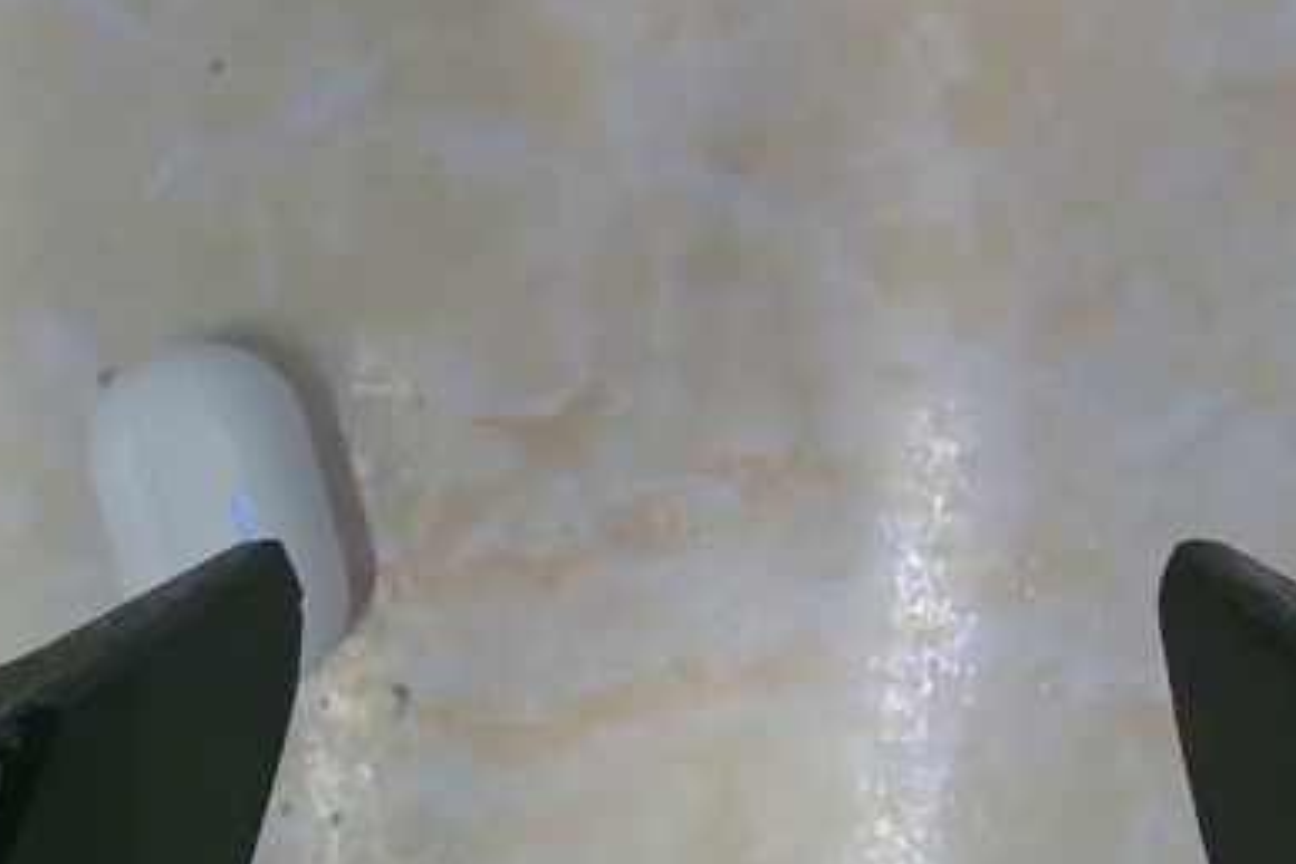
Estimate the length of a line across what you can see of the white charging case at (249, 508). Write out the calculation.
True size ≈ 3.9 cm
Edge pixels: (112, 543), (329, 488)
Size in pixels = √((329 - 112)² + (543 - 488)²) = 224 px
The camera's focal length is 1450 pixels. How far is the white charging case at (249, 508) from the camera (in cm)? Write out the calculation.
Depth = focal length · true size / size in pixels = 1450 · 3.9 / 224 = 25.2 cm
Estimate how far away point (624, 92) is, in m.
0.287
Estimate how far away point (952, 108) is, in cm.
29.1
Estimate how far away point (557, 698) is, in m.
0.290
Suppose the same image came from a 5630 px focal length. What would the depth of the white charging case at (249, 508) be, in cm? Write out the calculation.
Depth = focal length · true size / size in pixels = 5630 · 3.9 / 224 = 98.0 cm
